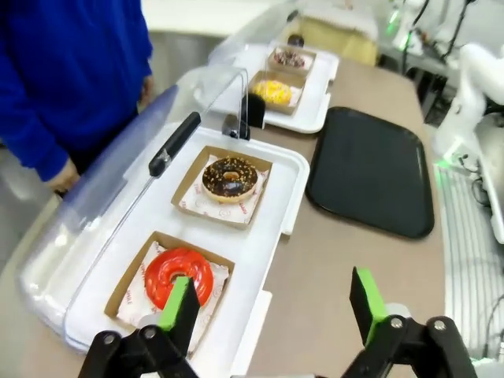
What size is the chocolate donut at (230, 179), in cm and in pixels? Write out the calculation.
Actual size ≈ 9.0 cm
Opposite edges: (202, 177), (256, 182)
Size in the image = sqrt((256 - 202)^2 + (182 - 177)^2) = 54 px
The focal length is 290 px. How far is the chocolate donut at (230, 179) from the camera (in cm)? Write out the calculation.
Distance from the camera = focal length * actual size / size in the image = 290 * 9.0 / 54 = 48.3 cm
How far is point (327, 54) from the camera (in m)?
0.85
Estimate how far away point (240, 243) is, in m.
0.43
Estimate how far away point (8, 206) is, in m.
1.37
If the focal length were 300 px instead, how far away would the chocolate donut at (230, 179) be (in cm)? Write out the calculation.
Distance from the camera = focal length * actual size / size in the image = 300 * 9.0 / 54 = 50.0 cm
